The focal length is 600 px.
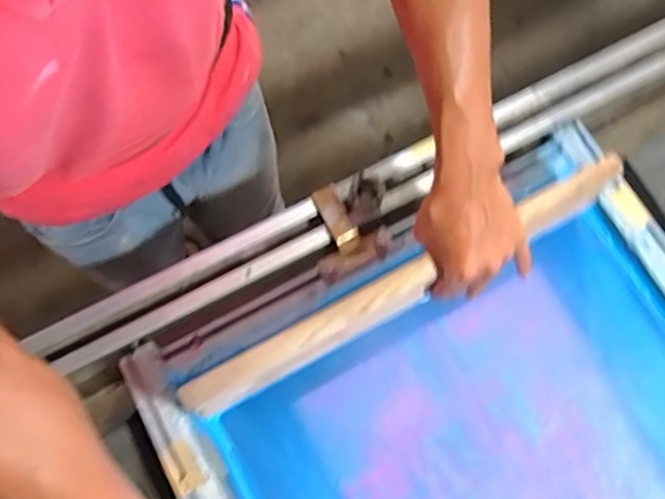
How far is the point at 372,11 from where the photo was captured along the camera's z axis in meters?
1.535

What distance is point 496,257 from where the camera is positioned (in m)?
0.522

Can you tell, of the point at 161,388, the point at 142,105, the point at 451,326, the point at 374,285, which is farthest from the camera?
the point at 451,326

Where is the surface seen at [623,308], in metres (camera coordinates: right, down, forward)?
(0.320, 0.064, 0.658)

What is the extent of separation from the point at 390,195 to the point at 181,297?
0.824 ft

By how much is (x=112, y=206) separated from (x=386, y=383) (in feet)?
1.109

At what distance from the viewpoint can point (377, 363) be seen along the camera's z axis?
25.57 inches

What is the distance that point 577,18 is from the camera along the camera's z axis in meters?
1.644

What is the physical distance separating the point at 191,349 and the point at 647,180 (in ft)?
1.854

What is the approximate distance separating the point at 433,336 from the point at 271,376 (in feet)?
0.623

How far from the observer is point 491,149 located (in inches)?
19.86

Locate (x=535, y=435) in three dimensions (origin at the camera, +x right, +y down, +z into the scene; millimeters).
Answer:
(212, 194, 627)

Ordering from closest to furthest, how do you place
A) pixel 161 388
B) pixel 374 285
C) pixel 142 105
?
pixel 142 105
pixel 374 285
pixel 161 388

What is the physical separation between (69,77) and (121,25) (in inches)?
1.57

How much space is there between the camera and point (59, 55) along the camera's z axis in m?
0.297

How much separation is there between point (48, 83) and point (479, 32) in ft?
1.047

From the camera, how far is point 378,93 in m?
1.517

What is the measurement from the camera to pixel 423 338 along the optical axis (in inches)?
25.91

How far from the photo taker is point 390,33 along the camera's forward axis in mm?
1524

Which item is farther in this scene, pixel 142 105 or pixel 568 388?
pixel 568 388

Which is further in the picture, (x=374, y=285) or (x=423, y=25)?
(x=374, y=285)

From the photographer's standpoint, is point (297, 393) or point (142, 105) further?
point (297, 393)

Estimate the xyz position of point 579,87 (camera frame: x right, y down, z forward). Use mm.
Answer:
(296, -194, 719)
